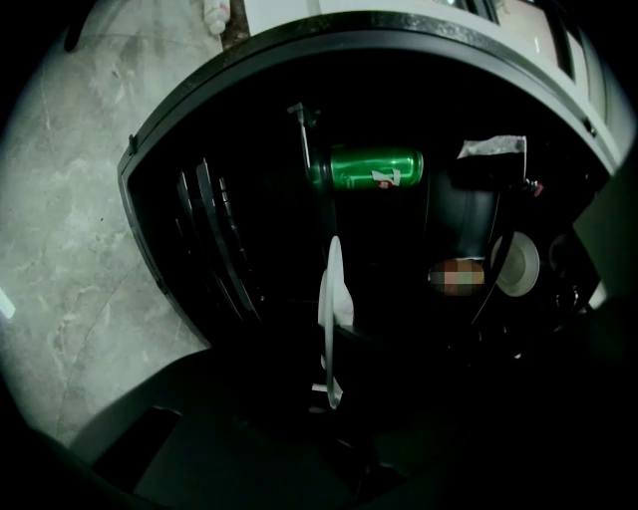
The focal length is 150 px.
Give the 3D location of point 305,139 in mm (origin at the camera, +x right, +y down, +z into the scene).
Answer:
(-12, -79, 90)

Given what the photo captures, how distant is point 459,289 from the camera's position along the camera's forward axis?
235mm

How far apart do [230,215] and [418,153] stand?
306 mm

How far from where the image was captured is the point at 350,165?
6.05 inches

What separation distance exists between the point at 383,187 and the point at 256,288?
1.050 feet

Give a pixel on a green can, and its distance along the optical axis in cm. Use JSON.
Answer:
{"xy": [374, 166], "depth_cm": 14.9}

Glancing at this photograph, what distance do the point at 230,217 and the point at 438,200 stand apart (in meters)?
0.42

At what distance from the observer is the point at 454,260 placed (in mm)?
257

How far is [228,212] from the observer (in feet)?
0.81

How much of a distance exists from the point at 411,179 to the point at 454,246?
0.28 meters

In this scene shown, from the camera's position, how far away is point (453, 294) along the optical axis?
9.63 inches

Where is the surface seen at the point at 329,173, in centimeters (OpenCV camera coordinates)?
(0.8, -9.3, 16.3)

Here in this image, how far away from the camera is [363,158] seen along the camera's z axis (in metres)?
0.15

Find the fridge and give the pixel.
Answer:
(215,249)

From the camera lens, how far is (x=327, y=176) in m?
0.16

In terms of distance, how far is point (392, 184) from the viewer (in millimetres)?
161
